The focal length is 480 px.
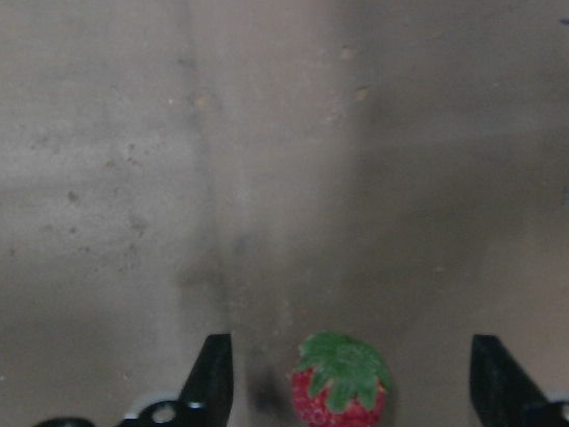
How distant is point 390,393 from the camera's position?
0.159 meters

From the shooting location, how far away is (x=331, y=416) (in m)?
0.135

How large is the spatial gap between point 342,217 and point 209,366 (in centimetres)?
5.7

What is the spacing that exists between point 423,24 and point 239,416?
0.132 meters

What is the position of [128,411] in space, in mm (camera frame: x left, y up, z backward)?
(46, -59, -148)

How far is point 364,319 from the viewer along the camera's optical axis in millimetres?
153

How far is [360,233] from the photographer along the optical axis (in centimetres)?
14.9

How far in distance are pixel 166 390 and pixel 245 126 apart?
8.3cm

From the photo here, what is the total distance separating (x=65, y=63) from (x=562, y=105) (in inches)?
5.84

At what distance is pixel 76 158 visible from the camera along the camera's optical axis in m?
0.136

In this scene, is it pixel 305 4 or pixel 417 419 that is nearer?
pixel 305 4

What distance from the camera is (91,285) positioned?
14.2 centimetres

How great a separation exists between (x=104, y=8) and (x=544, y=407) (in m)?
0.148

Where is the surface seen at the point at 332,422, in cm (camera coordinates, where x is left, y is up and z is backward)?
(-1.3, -5.8, -13.5)

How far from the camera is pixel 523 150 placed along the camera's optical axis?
0.150 meters

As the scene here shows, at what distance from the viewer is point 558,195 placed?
15.4cm

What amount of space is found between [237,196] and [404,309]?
64 millimetres

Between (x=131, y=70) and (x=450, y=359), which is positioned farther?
(x=450, y=359)

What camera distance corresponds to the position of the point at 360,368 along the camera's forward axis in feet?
0.460

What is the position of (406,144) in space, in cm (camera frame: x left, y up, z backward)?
(-3.7, 2.1, -14.6)
